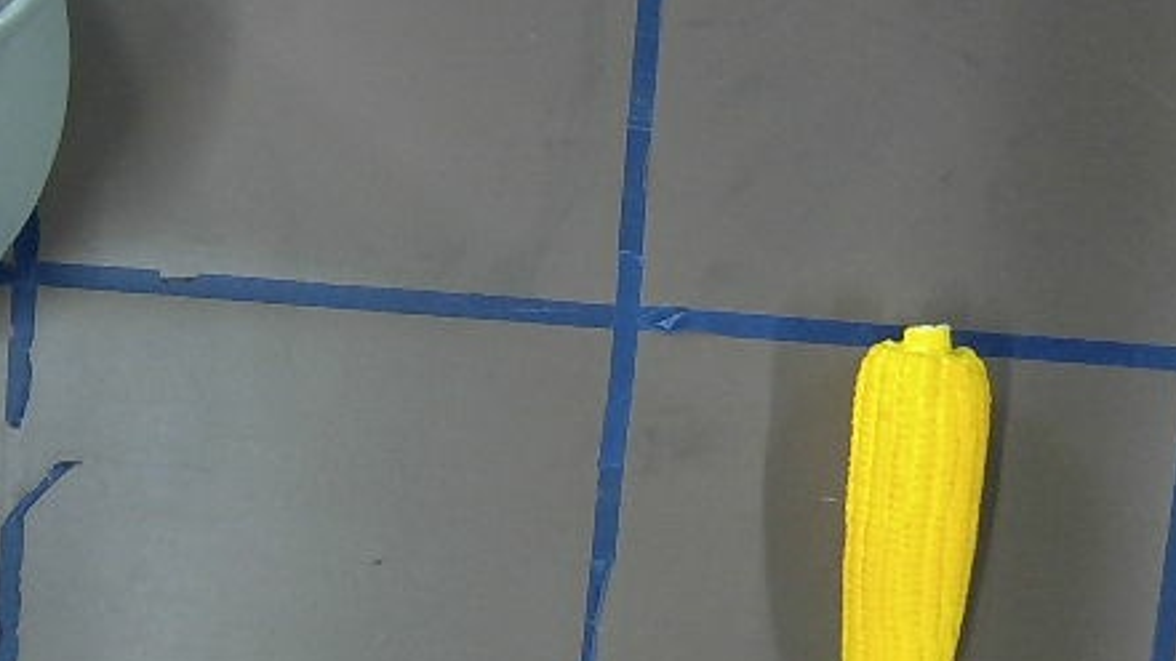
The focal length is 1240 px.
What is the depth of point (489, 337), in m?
0.499
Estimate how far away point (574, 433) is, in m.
0.502
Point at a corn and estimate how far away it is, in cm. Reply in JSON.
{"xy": [921, 395], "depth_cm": 45.7}
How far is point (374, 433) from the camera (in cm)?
50.2
